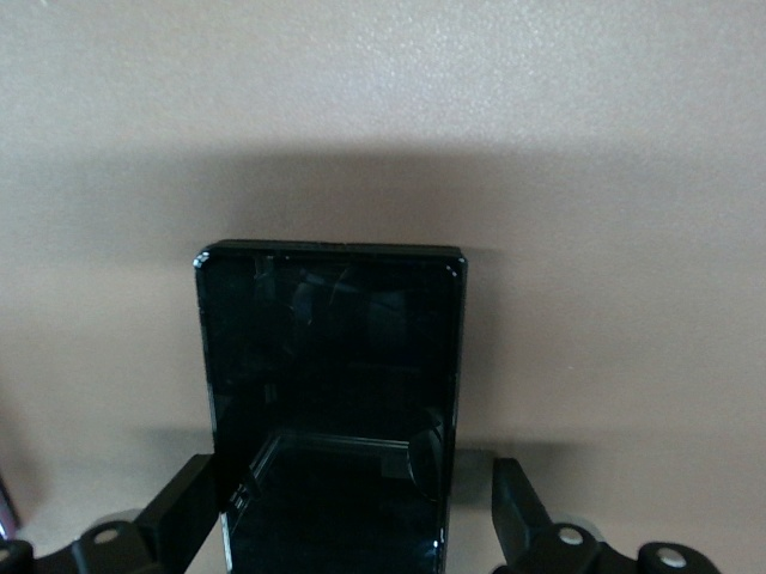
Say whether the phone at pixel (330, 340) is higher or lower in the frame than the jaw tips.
Higher
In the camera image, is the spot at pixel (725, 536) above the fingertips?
No
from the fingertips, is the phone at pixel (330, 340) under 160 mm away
Yes
